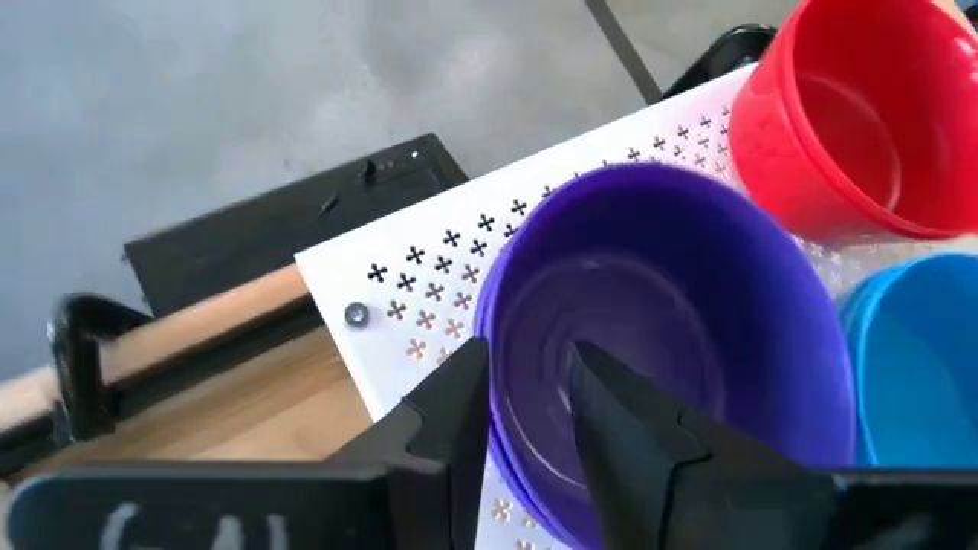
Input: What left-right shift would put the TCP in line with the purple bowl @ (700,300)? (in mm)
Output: 68 millimetres to the right
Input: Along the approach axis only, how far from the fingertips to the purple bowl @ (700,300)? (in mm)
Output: 75 millimetres
